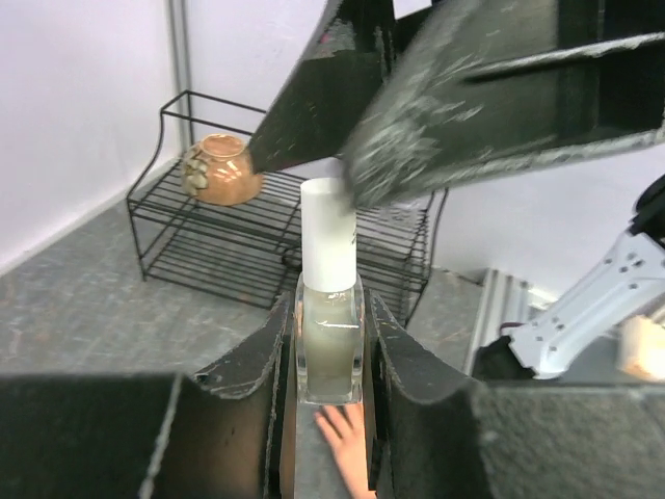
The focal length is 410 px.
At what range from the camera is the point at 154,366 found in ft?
1.85

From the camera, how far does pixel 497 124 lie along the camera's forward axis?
9.6cm

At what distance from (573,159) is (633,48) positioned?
0.03 metres

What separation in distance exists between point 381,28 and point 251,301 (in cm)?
55.7

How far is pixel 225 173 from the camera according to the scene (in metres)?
0.59

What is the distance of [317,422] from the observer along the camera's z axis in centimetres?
54.6

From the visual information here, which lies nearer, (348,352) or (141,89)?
(348,352)

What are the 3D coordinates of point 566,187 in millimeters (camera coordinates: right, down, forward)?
(388, -108, 687)

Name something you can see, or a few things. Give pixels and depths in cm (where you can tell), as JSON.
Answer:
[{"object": "clear nail polish bottle", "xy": [329, 353]}, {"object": "brown pot", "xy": [220, 169], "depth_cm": 59.2}, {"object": "white cap", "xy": [328, 247], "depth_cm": 11.3}]

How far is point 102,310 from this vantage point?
0.61 metres

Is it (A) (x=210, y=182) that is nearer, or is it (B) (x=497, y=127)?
(B) (x=497, y=127)

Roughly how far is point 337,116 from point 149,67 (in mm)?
765

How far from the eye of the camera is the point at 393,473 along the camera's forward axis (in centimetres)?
9.0

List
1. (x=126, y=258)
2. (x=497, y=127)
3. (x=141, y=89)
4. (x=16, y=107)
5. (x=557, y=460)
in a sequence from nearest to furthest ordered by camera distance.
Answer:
(x=557, y=460) < (x=497, y=127) < (x=16, y=107) < (x=126, y=258) < (x=141, y=89)

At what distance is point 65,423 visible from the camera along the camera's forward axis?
0.103ft

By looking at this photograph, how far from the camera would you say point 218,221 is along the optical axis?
0.78 meters

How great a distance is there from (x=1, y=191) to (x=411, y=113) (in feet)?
2.44

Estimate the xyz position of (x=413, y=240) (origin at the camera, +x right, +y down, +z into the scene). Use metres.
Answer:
(0.152, -0.021, 0.831)
